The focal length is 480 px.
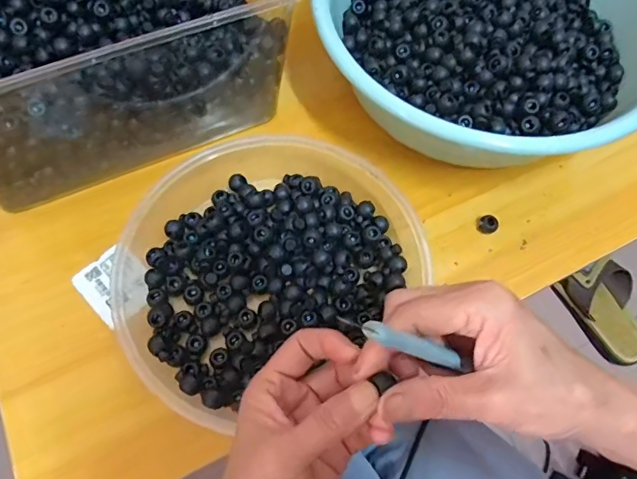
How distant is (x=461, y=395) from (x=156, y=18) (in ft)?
1.261

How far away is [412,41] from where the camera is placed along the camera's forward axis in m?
0.423

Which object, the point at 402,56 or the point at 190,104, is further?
the point at 402,56

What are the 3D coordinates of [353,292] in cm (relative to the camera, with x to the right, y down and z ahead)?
(2.7, 4.1, 36.8)

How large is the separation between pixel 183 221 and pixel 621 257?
2.976 ft

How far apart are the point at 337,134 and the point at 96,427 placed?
31.9cm

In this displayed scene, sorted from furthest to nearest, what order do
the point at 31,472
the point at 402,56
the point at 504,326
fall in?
the point at 402,56
the point at 31,472
the point at 504,326

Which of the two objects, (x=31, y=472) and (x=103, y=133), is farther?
(x=103, y=133)

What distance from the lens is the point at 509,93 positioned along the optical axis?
0.408 meters

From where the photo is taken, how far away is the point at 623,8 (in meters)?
0.429

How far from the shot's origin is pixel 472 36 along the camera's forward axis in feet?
1.291

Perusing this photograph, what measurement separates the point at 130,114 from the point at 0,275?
0.169 m

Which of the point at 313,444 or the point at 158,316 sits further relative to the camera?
the point at 158,316

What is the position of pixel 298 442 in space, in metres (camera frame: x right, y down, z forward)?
(-0.009, 0.095, 0.223)

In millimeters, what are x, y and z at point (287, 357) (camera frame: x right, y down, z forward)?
(-17, 66, 269)

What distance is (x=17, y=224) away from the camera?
41.8 cm

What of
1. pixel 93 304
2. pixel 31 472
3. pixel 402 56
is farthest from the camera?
pixel 402 56

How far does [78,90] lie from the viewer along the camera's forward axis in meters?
0.327

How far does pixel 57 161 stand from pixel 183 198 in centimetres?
10.1

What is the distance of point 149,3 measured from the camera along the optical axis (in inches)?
16.13

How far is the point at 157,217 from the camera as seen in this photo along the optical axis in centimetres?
41.0

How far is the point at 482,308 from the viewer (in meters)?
0.224

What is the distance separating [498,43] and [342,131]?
0.500 feet
